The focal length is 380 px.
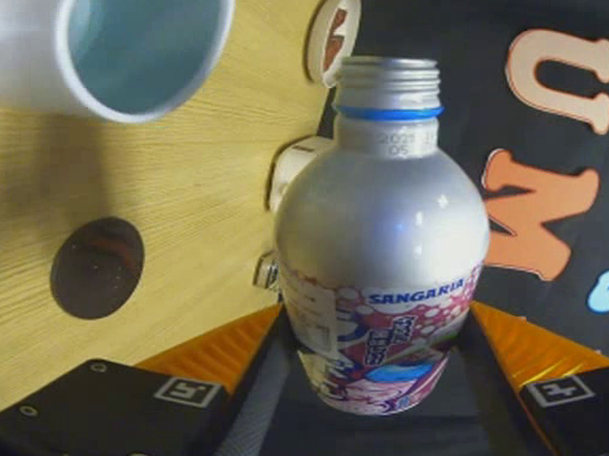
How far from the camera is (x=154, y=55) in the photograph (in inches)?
5.15

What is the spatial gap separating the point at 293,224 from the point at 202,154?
279 mm

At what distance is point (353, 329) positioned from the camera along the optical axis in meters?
0.114

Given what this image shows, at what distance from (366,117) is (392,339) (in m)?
0.077

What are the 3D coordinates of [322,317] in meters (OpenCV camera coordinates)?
(0.005, 0.032, 0.117)

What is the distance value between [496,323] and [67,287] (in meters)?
0.259

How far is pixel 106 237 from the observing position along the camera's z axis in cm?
26.2

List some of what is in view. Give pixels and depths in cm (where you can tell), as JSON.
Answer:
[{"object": "silver bottle", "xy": [379, 226], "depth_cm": 9.6}, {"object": "white cup", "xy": [117, 24]}, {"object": "dark round coaster", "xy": [97, 268], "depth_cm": 26.0}]

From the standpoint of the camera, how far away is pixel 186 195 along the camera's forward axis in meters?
0.360

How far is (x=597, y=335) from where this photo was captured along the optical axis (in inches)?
29.55

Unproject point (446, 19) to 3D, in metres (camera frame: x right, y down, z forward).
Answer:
(0.286, -0.491, 0.643)

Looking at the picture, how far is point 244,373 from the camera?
0.108 meters

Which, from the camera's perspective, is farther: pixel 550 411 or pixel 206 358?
pixel 206 358

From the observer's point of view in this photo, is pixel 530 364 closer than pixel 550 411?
No

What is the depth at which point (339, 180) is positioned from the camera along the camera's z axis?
10.2cm

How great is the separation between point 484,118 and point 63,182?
2.406ft

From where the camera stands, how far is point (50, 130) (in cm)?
17.7

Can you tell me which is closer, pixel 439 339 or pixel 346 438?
pixel 439 339
